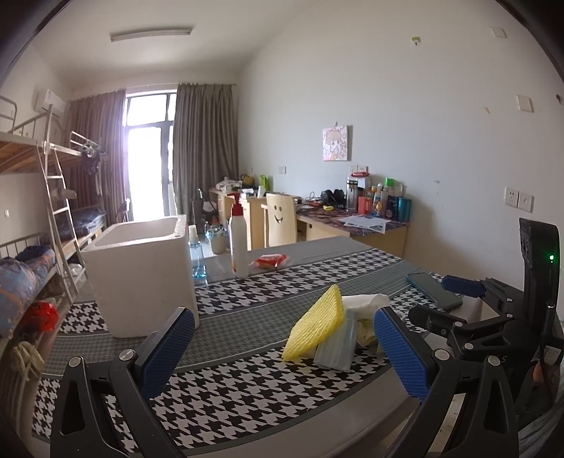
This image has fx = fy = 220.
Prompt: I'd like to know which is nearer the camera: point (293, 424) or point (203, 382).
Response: Point (293, 424).

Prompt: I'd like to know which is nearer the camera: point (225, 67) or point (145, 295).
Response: Point (145, 295).

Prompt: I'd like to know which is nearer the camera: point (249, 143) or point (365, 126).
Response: Point (365, 126).

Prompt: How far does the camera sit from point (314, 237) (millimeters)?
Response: 1181 mm.

